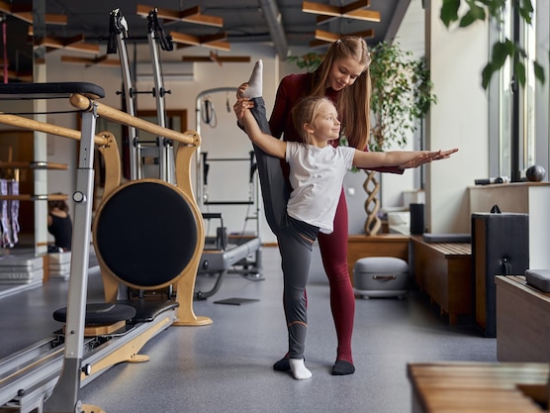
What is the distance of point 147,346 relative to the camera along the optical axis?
3112 mm

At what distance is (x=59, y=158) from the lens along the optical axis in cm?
1084

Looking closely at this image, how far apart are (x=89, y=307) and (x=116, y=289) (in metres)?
0.70

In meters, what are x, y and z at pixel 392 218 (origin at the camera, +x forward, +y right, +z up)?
(7.98, 1.39, -0.14)

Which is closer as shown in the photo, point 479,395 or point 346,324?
point 479,395

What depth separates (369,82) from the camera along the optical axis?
2.67 m

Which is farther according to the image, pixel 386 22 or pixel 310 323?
pixel 386 22

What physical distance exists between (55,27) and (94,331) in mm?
8314

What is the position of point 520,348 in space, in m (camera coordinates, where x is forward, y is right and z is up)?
(2.14, 0.78, -0.45)

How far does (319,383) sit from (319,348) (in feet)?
2.05

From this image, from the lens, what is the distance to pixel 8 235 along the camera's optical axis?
620cm

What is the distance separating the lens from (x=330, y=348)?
10.00 feet

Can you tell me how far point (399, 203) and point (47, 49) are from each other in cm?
589

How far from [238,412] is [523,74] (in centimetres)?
150

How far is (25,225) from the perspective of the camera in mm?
6755

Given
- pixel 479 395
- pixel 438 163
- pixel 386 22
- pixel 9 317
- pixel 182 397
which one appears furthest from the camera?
pixel 386 22

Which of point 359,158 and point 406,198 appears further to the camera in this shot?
point 406,198

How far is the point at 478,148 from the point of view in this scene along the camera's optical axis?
497cm

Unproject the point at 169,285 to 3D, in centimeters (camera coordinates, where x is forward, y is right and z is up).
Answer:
(361, -57, -43)

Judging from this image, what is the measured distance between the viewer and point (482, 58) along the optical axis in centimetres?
499

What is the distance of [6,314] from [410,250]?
2.94 meters

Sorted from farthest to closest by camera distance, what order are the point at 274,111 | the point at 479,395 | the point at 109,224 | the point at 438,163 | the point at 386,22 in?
the point at 386,22, the point at 438,163, the point at 109,224, the point at 274,111, the point at 479,395

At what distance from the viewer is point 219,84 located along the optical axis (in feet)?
35.1
